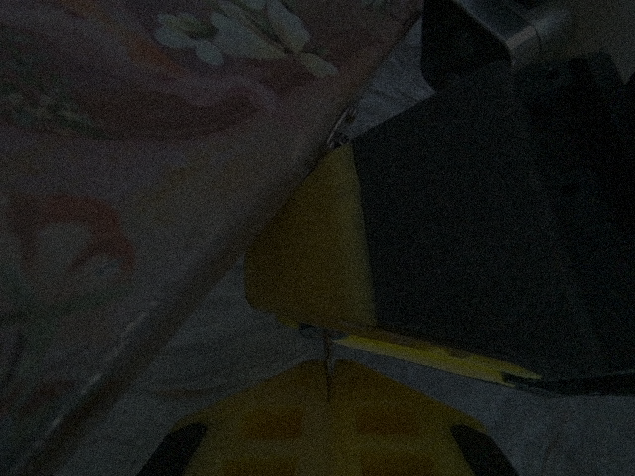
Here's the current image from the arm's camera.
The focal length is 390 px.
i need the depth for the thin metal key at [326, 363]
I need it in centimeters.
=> Close to 8.8 centimeters.
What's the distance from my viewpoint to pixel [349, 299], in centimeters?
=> Its depth is about 6.7 centimeters.
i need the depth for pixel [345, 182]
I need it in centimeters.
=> 7.2 centimeters or so.
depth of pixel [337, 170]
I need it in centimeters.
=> It's roughly 7.3 centimeters from the lens.
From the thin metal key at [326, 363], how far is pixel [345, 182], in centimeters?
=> The distance is about 4.2 centimeters.
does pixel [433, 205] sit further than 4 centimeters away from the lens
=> yes
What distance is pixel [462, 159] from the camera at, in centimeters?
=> Looks like 6.3 centimeters.
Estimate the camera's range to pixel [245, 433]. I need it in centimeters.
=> Looks like 6.8 centimeters.
